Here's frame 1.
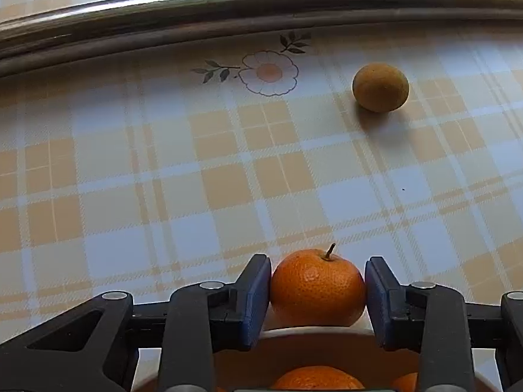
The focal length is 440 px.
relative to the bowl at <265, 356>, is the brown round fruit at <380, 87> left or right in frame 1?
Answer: right
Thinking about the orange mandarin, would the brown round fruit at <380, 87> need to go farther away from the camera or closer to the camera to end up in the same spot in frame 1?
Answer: closer
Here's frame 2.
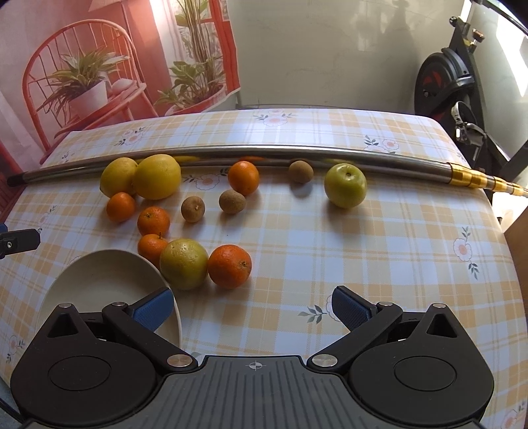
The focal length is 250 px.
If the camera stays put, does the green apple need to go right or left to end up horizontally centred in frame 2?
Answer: left
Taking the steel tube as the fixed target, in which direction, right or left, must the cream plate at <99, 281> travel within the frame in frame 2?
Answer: right
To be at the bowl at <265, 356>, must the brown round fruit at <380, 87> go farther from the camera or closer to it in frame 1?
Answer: closer
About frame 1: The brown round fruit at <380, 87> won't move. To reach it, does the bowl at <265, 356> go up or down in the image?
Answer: up
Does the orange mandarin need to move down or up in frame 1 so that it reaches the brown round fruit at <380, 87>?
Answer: up
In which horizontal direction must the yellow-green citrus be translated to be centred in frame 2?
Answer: right
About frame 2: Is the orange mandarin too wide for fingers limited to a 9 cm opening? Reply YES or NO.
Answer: NO
